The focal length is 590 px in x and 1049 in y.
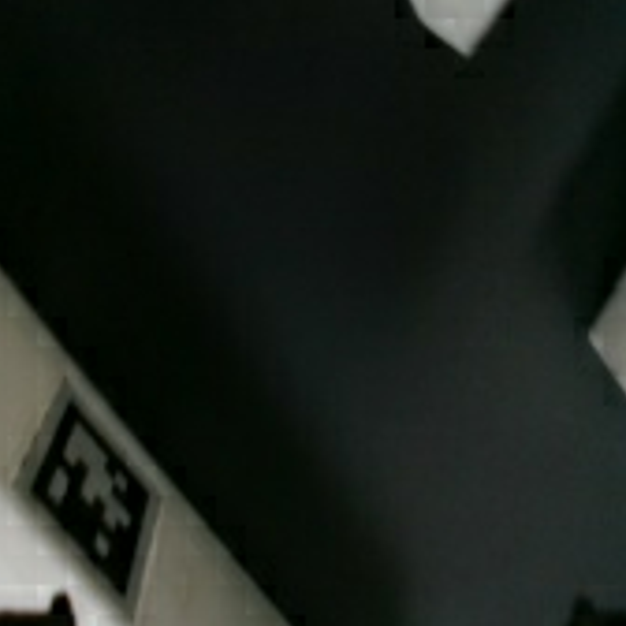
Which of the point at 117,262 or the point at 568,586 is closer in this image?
the point at 117,262

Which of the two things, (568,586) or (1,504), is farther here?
(568,586)

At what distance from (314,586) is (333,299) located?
0.040 m

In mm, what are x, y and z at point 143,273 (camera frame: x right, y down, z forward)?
(-35, -4, 118)

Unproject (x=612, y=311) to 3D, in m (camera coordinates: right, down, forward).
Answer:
(0.061, 0.000, 0.124)

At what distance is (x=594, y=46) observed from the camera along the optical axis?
0.115 m

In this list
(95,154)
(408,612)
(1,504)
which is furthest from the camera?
(408,612)

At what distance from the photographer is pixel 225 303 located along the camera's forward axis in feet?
0.396

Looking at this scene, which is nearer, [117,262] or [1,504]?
[1,504]

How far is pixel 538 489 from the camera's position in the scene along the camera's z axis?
0.133 m

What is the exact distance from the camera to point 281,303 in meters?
0.121

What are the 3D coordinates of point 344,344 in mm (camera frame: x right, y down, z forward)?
(7, 4, 124)

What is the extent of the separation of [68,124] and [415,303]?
0.235 feet

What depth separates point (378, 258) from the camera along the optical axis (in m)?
0.121

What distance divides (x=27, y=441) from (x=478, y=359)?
89 millimetres

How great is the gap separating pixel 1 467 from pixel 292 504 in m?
0.060

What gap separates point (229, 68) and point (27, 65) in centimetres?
3.8

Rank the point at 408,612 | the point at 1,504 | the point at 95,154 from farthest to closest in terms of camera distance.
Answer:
the point at 408,612 > the point at 95,154 > the point at 1,504

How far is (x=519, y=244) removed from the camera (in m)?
0.122

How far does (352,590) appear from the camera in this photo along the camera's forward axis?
136mm

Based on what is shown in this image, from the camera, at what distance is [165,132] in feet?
0.371

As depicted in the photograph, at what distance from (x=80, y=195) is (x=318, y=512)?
0.063 meters

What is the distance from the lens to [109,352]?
12.1 centimetres
